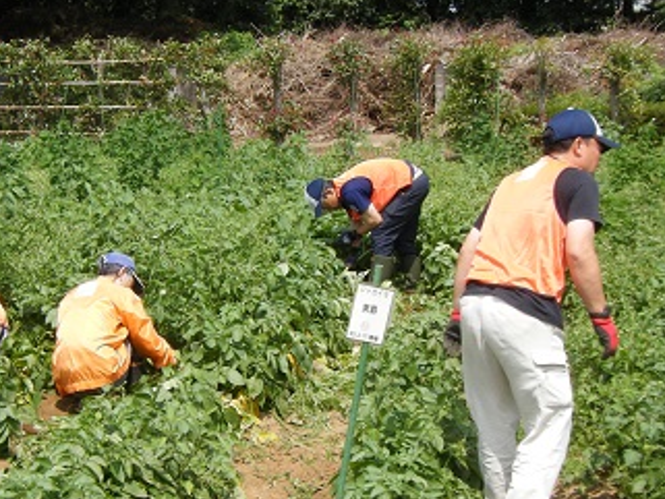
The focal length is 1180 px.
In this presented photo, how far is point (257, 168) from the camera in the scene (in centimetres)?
1130

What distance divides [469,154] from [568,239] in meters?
8.78

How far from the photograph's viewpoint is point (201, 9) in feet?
108

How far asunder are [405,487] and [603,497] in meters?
1.39

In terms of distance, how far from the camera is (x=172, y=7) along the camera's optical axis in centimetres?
3312

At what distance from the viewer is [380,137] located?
17.9m

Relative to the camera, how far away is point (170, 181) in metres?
11.0

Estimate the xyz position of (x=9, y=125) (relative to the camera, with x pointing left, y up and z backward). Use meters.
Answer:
(4.55, 1.76, -16.44)

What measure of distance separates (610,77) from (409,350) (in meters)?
10.6

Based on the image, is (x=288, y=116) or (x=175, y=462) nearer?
(x=175, y=462)

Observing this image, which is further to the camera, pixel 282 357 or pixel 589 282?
pixel 282 357

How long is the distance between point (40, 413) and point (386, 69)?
40.3 feet

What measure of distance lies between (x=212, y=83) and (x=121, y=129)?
2.97 metres

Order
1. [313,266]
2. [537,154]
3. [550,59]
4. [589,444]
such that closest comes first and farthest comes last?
[589,444] < [313,266] < [537,154] < [550,59]

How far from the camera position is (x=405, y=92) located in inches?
693

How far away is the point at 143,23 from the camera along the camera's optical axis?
32300 mm

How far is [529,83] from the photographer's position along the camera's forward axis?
19.5 meters

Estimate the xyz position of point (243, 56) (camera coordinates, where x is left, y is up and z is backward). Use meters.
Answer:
(1.40, 2.99, -18.53)

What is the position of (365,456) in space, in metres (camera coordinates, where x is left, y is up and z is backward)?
(-0.14, -0.91, -5.16)

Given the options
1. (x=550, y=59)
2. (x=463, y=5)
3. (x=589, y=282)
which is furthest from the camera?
(x=463, y=5)

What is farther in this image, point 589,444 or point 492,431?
point 589,444

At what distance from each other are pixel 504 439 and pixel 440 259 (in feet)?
12.3

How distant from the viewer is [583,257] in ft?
15.9
